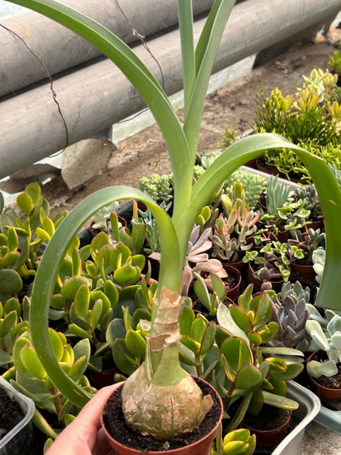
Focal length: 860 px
In this picture, how far from the camera is the stone @ column 85, row 160? Tell me briefly.
Answer:
About 151.4 cm from the camera.
In this picture, how far from the camera is the long green leaf @ column 55, row 264? Tell me briefly.
Answer:
About 61.6 cm from the camera.
In this picture, how far from the camera is the echeveria rosette @ column 291, row 316? Tell me briefly.
Answer:
About 93.7 cm from the camera.
In this picture, how far from the camera is the small terracotta pot @ column 270, row 434? Tell me briefly.
Answer:
About 86.0 cm from the camera.
In this picture, how far from the camera is pixel column 42, row 113? Tell me briefly.
Answer:
About 123.3 cm from the camera.
In this picture, how far from the camera is pixel column 134, row 73? Tell me briefly.
Answer:
About 64.3 cm from the camera.
what depth is pixel column 72, row 47 at
Tell me briefly.
Answer:
Its depth is about 130.4 cm.
Using depth, how far is the stone @ column 85, row 160 from the long green leaf @ column 55, row 264? Tell me briefly.
Answer:
Approximately 91.2 cm.
